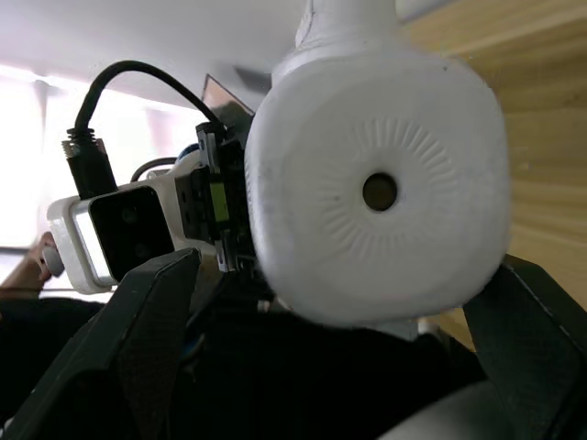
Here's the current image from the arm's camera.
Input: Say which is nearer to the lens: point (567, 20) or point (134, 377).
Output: point (134, 377)
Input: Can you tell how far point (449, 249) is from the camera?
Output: roughly 6.9 cm
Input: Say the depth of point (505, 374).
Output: roughly 7.5 cm
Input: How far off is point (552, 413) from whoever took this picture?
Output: roughly 6.2 cm
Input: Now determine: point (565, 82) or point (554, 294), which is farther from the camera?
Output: point (565, 82)
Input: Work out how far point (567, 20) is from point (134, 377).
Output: roughly 31.0 cm
